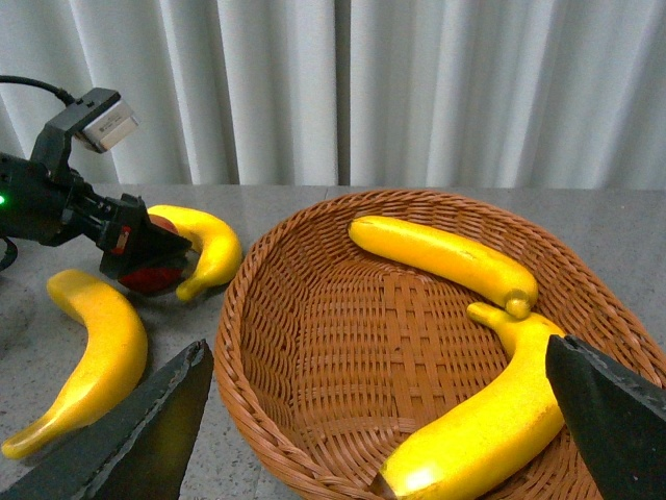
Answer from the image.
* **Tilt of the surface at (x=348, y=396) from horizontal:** 3°
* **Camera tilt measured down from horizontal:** 30°
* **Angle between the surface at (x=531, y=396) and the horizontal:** 3°
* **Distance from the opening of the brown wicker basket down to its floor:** 5.5 cm
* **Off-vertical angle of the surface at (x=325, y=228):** 19°
